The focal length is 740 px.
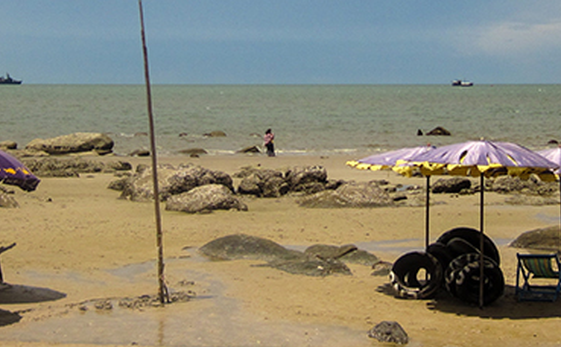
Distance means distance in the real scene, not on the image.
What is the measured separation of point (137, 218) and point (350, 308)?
10053mm

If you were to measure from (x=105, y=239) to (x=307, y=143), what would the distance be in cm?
3680

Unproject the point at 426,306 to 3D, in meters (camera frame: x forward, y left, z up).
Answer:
(11.79, -2.30, -2.07)

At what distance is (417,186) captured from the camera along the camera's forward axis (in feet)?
91.5

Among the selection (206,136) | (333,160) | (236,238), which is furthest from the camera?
(206,136)

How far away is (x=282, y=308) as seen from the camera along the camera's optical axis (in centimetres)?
1157

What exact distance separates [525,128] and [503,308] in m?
59.4

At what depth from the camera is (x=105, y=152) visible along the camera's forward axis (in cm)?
4458

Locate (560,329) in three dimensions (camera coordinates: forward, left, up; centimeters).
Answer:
(1065, -398, -220)

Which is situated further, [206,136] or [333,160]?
[206,136]

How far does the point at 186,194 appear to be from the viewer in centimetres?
2198

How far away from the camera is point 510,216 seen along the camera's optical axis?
2153cm

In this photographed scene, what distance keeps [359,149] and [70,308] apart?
37.5 meters

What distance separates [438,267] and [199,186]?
12.6 meters

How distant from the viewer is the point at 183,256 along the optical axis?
50.8 ft

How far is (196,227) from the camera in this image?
19.0 metres

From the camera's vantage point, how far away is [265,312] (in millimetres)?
11300

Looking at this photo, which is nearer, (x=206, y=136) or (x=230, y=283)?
(x=230, y=283)

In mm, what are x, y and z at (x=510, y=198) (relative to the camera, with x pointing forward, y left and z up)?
(24996, -7776, -833)

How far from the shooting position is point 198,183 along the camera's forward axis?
23.6 m

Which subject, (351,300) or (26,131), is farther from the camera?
(26,131)

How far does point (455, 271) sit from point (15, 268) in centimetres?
818

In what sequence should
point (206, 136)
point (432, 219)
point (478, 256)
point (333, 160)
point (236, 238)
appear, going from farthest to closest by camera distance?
point (206, 136) > point (333, 160) > point (432, 219) > point (236, 238) > point (478, 256)
